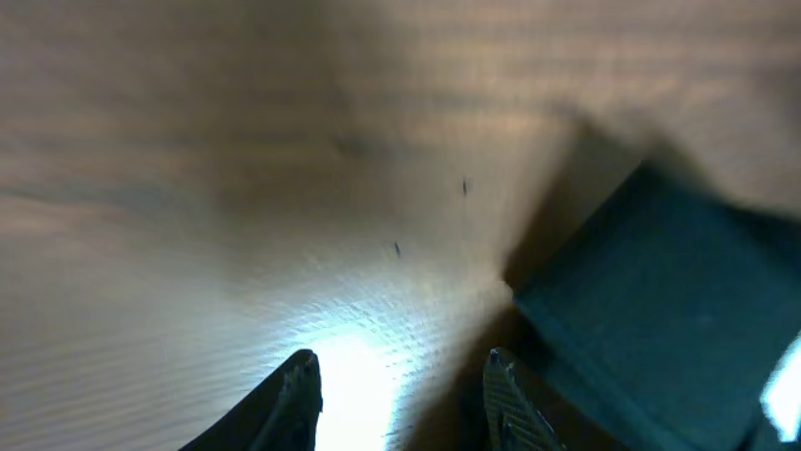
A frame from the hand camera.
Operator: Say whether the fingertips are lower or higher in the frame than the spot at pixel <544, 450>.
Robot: The fingertips are higher in the frame.
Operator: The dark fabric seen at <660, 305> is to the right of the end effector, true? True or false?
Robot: true
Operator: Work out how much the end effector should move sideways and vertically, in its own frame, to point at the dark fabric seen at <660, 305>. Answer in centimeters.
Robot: Move the gripper 10.3 centimeters right and 2.7 centimeters down.
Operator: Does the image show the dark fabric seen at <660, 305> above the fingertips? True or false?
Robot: True.
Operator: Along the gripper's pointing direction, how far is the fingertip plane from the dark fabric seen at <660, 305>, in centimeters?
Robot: It's 6.0 centimeters.
